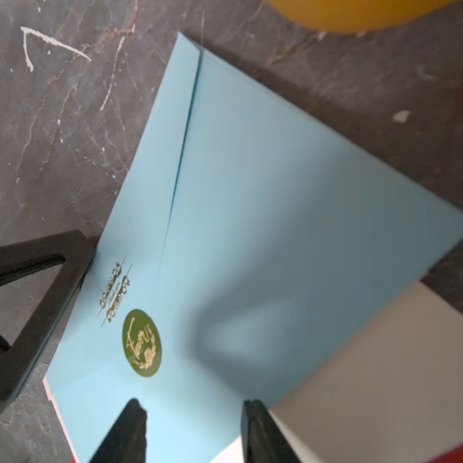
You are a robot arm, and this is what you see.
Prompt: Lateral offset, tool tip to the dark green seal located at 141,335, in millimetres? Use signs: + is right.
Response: -30

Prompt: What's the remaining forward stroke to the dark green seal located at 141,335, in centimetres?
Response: 5.0

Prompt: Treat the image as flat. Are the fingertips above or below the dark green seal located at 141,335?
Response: below

